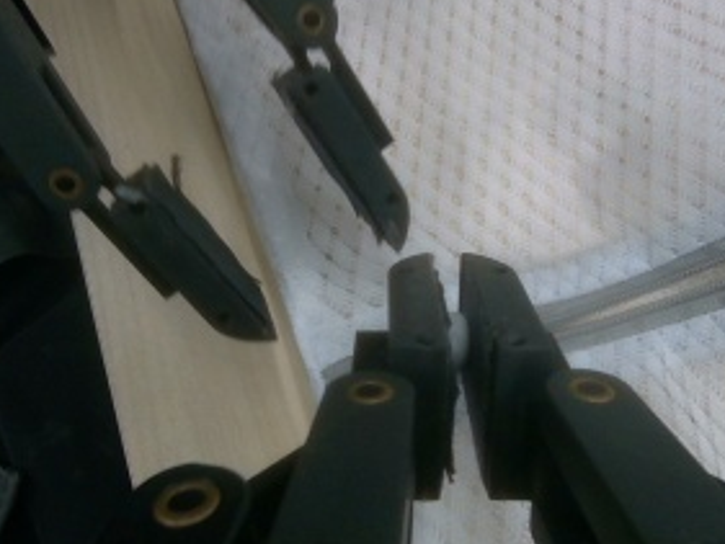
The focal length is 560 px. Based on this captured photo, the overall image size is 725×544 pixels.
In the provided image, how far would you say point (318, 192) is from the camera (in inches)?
6.26

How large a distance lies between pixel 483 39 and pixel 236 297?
10.3 cm

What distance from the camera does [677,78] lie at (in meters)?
0.146

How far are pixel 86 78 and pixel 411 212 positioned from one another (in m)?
0.113

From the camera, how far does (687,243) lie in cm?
13.6

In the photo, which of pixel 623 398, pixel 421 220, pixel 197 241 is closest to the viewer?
pixel 623 398

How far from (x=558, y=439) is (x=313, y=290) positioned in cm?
10.0

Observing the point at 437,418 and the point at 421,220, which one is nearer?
the point at 437,418

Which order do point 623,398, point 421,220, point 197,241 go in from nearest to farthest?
point 623,398
point 197,241
point 421,220

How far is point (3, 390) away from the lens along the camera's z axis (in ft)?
0.668

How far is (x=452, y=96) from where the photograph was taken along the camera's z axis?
158 mm

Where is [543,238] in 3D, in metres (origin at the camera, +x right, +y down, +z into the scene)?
(0.047, -0.009, 0.144)

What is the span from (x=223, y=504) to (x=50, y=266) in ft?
0.664

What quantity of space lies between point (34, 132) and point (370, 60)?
0.098 meters

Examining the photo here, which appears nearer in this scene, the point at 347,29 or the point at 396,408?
the point at 396,408

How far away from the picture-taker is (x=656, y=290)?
135 mm

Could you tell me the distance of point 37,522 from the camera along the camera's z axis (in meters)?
0.199

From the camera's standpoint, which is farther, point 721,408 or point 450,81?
point 450,81

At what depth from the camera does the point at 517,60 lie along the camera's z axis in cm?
15.8

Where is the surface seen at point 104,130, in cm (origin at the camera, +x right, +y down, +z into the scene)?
(-7.8, -4.3, 17.4)

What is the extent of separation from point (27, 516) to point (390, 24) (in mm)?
202

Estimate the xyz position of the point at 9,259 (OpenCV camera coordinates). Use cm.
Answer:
(-13.3, -0.5, 21.9)

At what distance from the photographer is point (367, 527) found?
1.89 inches
